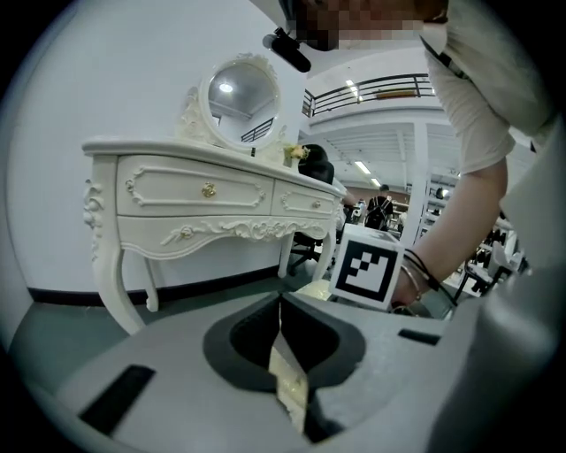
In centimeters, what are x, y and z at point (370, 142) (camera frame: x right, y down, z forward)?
(240.2, -229.2, 288.3)

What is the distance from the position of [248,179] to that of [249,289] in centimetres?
83.5

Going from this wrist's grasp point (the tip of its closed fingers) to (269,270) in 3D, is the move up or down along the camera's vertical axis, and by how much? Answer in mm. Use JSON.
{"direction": "down", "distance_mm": 320}

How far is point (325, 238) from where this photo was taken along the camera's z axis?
0.754 meters

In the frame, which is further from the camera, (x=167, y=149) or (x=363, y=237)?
(x=167, y=149)

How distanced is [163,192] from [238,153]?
7.59 inches

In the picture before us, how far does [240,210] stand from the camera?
0.358 meters

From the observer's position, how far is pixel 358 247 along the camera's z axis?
11.9 cm

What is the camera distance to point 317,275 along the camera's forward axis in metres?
0.822

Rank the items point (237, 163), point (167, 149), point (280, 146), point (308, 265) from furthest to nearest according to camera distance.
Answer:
point (308, 265) → point (280, 146) → point (237, 163) → point (167, 149)

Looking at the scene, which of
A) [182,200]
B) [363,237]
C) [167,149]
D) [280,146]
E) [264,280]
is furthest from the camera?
[264,280]

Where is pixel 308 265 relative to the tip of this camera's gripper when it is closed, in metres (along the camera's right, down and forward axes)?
(0.283, 0.386, 1.323)

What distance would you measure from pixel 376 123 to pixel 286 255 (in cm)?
293.6

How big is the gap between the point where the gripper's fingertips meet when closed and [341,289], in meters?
0.053

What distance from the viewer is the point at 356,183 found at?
5.106 meters

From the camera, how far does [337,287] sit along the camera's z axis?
121 millimetres

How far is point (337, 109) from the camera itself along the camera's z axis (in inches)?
90.78

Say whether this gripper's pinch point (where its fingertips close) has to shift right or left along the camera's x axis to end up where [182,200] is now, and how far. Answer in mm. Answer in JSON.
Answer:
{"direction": "left", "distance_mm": 218}

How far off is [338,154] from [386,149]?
1577 millimetres

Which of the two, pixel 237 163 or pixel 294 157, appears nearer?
pixel 237 163

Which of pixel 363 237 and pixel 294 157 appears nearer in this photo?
pixel 363 237

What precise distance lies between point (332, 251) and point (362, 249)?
2.299 ft

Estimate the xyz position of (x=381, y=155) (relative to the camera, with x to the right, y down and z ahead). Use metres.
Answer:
(3.047, -2.191, 3.221)

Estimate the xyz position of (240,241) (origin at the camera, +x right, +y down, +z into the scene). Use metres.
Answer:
(-0.282, 0.097, 0.865)

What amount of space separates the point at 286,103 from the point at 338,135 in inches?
108.74

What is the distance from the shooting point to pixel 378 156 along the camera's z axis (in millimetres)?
3336

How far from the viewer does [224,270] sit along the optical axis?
83.1 centimetres
